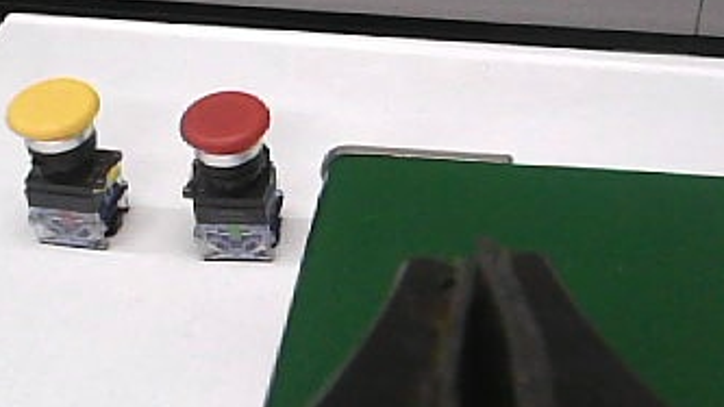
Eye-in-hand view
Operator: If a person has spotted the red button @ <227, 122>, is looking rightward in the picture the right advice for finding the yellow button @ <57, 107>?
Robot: no
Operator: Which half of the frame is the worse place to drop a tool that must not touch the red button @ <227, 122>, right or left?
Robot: left
